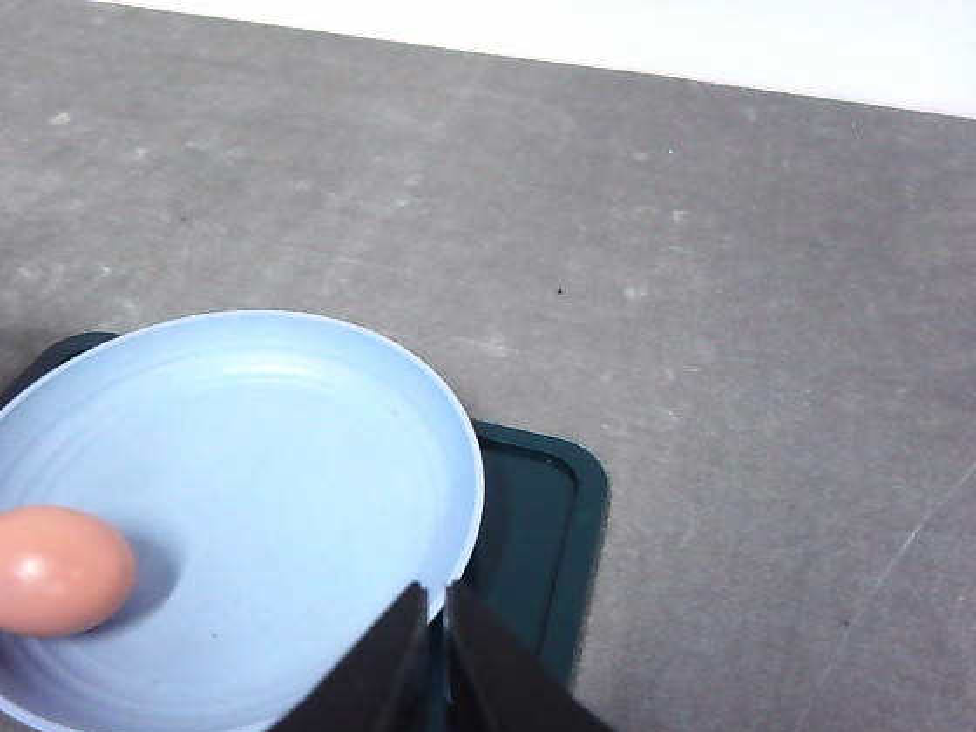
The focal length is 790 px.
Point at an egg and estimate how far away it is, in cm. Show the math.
Pixel: (44, 570)
Endpoints: (44, 506), (44, 637)
Size in the image = 637 - 506 = 131 px
Actual size: about 4.2 cm
Distance from the camera = focal length * actual size / size in the image = 790 * 4.2 / 131 = 25.3 cm
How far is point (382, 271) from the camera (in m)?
0.437
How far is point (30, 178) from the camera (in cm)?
49.8
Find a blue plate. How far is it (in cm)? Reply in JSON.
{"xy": [281, 460], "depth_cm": 32.7}
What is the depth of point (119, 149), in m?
0.524
